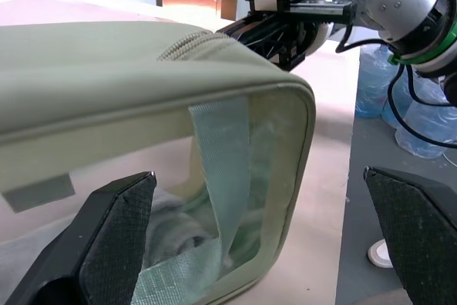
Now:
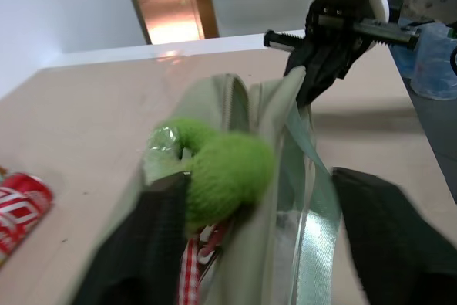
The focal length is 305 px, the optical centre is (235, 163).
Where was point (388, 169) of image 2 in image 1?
hidden
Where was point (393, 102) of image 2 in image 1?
[338, 108]
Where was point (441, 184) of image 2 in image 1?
[343, 179]
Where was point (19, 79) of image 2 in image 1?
out of view
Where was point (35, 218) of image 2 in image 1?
out of view
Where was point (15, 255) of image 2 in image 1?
out of view
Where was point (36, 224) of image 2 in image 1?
out of view
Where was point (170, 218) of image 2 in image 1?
on the gripper
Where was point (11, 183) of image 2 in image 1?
out of view
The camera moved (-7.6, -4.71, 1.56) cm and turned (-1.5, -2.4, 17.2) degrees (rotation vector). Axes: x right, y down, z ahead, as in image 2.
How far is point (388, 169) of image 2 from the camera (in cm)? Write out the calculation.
Match in image 1: hidden, so can't triangulate
Depth by eye ~ 31.1 cm
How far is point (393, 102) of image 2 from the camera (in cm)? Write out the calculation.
Match in image 1: (338, 108)
Lens distortion: small
Without the rotation = (338, 108) rotated by (1.5, 2.4, -17.2) degrees = (330, 68)
Parallax in x = 330 - 393 = -63 px
Pixels from centre = 330 - 235 = 95 px
Depth = (focal length * move right - pixels from centre * move ahead) / parallax = (305 * (-7.6) - 95 * 1.56) / (-63) = (-2318 - 148.2) / (-63) = -2466.2 / (-63) = 39.1 cm
